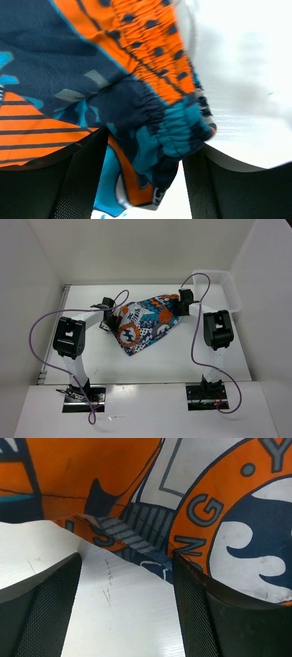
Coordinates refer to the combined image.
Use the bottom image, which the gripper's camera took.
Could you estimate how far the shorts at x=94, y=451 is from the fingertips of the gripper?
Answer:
8.7 centimetres
